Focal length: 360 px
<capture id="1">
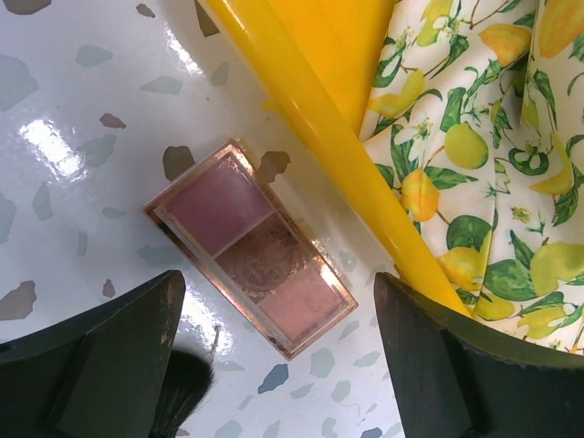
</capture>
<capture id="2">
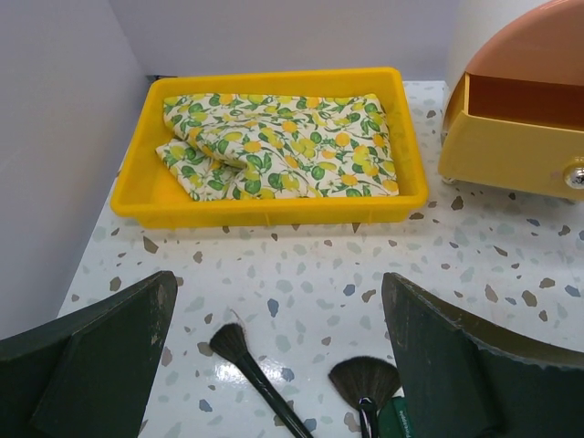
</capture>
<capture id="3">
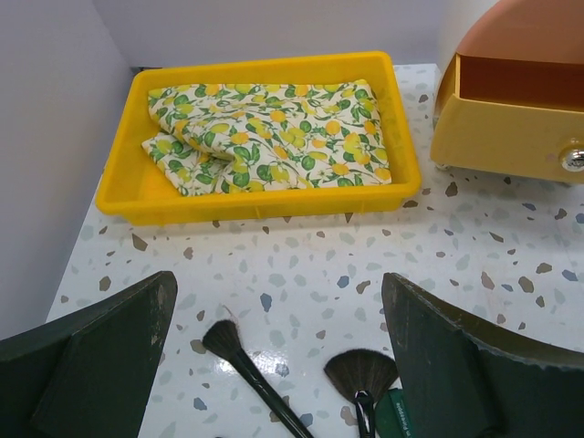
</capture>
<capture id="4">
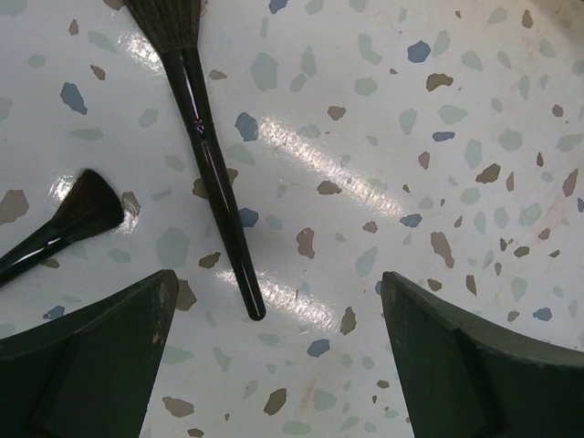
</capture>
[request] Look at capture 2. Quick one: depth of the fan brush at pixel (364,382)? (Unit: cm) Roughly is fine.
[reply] 34 cm or so.
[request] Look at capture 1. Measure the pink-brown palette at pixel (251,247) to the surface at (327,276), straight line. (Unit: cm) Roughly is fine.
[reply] Close to 4 cm.
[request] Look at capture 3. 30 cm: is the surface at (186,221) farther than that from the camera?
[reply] Yes.
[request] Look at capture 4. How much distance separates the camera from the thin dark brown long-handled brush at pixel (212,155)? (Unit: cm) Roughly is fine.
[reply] Maybe 18 cm.
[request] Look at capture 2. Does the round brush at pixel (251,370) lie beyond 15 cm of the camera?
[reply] Yes.
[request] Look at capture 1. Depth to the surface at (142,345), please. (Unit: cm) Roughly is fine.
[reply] 11 cm from the camera.
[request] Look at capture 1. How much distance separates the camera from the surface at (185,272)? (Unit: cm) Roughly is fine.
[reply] 16 cm.
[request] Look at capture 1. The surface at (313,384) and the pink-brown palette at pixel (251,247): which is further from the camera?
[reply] The surface at (313,384) sits farther back.
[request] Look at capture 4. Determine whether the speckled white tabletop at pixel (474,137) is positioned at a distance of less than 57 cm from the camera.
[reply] Yes.
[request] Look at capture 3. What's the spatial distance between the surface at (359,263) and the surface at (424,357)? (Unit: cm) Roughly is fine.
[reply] Around 31 cm, point to point.
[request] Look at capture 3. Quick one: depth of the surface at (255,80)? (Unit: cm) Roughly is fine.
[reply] 53 cm or so.
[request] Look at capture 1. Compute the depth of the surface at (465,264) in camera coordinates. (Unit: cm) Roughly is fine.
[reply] Its depth is about 16 cm.
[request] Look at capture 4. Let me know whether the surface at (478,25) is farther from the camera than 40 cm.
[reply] No.
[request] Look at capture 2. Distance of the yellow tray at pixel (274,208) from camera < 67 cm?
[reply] Yes.
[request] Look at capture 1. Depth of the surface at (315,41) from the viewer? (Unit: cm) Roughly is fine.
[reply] Looks like 15 cm.
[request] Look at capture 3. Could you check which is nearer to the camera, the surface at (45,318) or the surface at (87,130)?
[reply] The surface at (45,318) is in front.
